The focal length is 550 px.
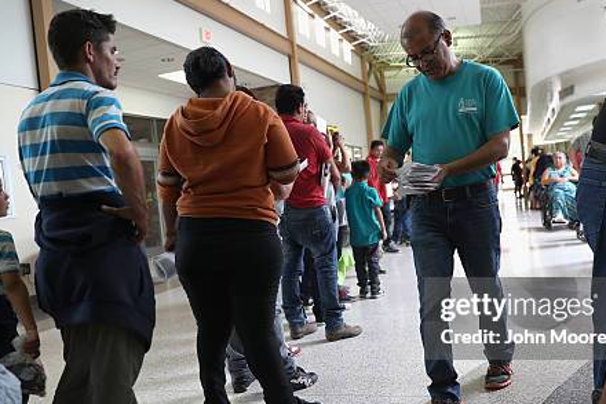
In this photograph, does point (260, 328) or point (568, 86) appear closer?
point (260, 328)

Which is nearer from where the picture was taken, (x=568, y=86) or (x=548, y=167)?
(x=548, y=167)

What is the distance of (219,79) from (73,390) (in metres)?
1.18

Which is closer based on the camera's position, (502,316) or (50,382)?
(502,316)

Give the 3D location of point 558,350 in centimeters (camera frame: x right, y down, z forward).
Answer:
(127, 74, 263)

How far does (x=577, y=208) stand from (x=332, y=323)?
203cm

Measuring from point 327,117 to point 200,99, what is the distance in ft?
43.8

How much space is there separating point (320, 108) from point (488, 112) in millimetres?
12697

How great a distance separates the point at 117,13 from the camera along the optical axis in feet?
24.1

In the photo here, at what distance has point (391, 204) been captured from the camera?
380 inches

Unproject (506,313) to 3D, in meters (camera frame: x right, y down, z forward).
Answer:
(0.88, 0.48, 2.33)

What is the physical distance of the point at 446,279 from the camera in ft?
7.01

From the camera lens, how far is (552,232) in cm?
837

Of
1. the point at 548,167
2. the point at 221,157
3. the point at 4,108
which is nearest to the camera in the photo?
the point at 221,157

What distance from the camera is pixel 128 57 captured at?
894 cm

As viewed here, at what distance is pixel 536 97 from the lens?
58.0ft

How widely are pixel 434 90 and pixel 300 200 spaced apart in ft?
4.70

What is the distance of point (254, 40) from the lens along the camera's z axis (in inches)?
435

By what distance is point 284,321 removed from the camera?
4289 mm

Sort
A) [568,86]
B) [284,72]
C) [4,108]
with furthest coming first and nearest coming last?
[568,86] → [284,72] → [4,108]

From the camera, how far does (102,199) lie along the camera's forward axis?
1.69m

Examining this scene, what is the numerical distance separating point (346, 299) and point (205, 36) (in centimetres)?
613

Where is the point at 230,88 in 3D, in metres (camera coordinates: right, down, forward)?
(-0.27, -0.42, 2.13)
